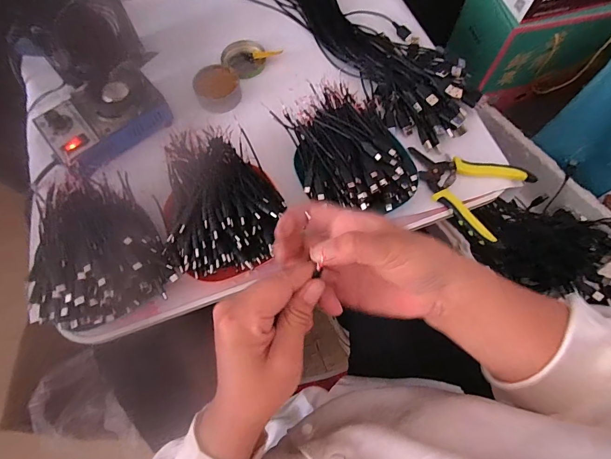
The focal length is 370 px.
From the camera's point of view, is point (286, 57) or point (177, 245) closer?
point (177, 245)

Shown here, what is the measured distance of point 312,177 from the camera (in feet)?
1.41

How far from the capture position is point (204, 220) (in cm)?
39.0

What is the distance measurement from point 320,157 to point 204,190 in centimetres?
13.9

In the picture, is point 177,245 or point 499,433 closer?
point 499,433

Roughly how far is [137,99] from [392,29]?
1.289 ft

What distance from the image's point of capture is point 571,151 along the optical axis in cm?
71.3

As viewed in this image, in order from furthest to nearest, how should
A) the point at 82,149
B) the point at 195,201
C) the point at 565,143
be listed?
the point at 565,143 → the point at 82,149 → the point at 195,201

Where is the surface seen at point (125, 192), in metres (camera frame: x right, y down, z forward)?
(-0.215, -0.044, 0.444)

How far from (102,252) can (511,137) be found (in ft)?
2.55

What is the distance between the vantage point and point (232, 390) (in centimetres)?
24.1

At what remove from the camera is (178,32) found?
59.4cm

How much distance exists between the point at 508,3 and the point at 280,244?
0.67m

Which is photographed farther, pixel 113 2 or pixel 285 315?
pixel 113 2

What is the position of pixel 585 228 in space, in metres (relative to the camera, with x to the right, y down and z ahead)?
(0.521, -0.001, 0.690)

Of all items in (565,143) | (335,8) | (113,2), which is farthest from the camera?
(565,143)

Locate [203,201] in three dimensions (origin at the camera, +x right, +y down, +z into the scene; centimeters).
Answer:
(-10.8, -3.0, 39.5)

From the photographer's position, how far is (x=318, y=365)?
0.89m

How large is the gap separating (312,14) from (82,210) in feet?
1.48

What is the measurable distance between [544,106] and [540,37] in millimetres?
189

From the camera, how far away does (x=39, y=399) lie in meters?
0.63

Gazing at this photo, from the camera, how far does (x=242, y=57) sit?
56.1 cm

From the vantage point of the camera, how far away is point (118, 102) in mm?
478
